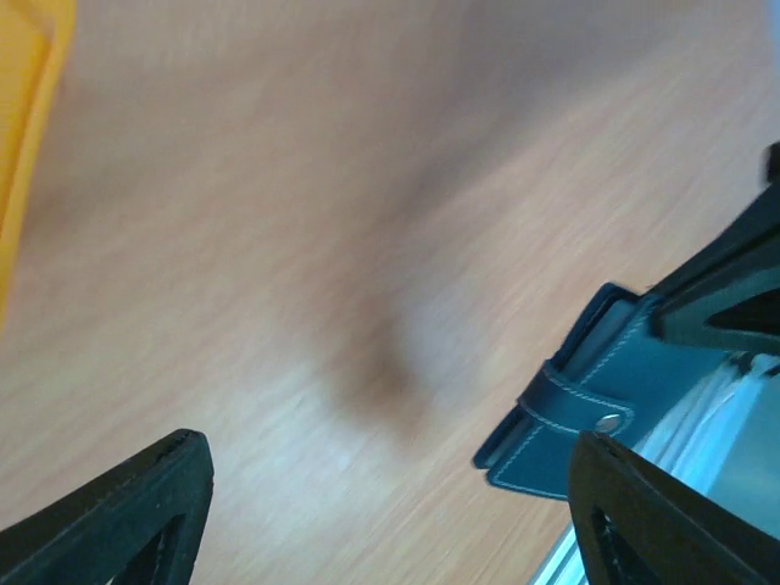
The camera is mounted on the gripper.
Would the yellow bin at <37, 27> mostly fit inside a crop of the image's right half? Answer: no
Sorting detections by x ascending, would the yellow bin at <37, 27> come before or after an object sitting exactly at the image centre? Answer: before
